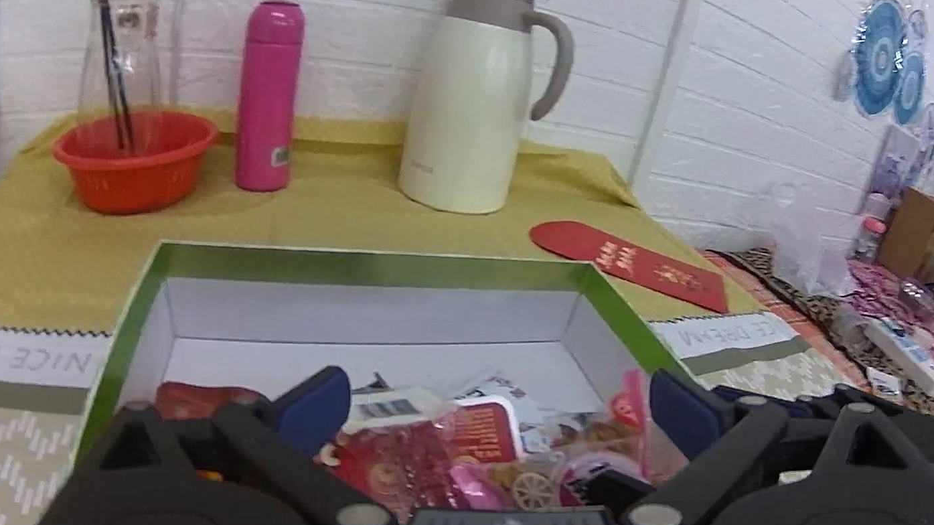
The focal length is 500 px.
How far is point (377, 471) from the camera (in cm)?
18.7
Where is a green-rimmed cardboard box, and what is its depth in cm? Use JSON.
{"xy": [376, 263], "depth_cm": 28.6}
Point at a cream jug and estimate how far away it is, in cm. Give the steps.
Location: (477, 101)
Endpoints: (418, 80), (547, 114)
Apparent size = sqrt((547 - 418)^2 + (114 - 80)^2) = 133 px
Physical size: about 14.7 cm
Depth = focal length * physical size / apparent size = 500 * 14.7 / 133 = 55.3 cm
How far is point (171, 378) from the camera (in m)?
0.230
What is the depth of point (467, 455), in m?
0.199
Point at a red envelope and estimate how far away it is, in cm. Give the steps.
Location: (631, 265)
Endpoints: (534, 226), (726, 297)
Apparent size = sqrt((726 - 534)^2 + (297 - 226)^2) = 205 px
Physical size: about 23.1 cm
Depth = focal length * physical size / apparent size = 500 * 23.1 / 205 = 56.3 cm
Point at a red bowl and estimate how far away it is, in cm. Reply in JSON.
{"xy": [135, 161], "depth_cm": 33.1}
